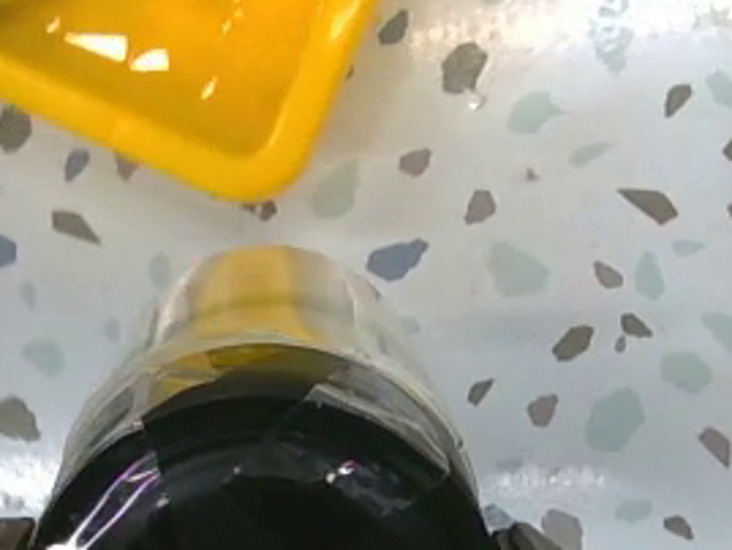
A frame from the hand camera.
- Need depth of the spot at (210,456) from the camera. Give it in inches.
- 4.9 in
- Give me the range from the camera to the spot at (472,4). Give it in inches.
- 13.3 in
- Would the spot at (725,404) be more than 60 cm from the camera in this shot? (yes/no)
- no
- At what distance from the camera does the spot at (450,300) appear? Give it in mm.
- 343 mm
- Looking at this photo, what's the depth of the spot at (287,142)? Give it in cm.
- 28.2 cm
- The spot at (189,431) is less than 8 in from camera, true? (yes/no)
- yes
